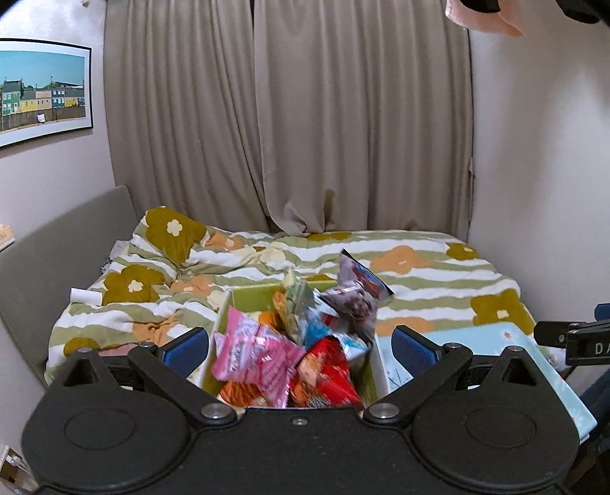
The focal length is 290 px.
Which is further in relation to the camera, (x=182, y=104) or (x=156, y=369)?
(x=182, y=104)

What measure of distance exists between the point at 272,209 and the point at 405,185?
2.436 feet

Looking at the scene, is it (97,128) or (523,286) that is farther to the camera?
(97,128)

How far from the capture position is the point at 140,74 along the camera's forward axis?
1.119 meters

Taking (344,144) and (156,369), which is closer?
(156,369)

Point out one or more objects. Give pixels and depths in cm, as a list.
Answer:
- grey headboard (57, 243): 84.5 cm
- green striped flower quilt (419, 274): 108.1 cm
- daisy lid (495, 335): 51.6 cm
- pink packet (253, 352): 31.5 cm
- green box (251, 295): 53.4 cm
- purple Sponge Crunch packet (354, 295): 37.6 cm

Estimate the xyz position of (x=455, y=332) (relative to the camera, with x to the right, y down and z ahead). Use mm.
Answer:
(340, 152, 550)

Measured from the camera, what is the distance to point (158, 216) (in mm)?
1164

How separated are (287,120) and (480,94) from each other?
1080 mm

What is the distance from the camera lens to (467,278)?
3.367ft

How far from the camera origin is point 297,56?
1.122 meters

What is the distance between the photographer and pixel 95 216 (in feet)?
3.655

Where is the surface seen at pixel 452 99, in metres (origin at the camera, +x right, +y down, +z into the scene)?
(0.832, -0.905, 1.208)

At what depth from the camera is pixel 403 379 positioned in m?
0.458

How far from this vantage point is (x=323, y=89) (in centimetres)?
120.1

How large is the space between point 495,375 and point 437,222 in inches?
65.97

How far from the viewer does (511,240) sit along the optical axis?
109.6 cm

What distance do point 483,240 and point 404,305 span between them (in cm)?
82.8
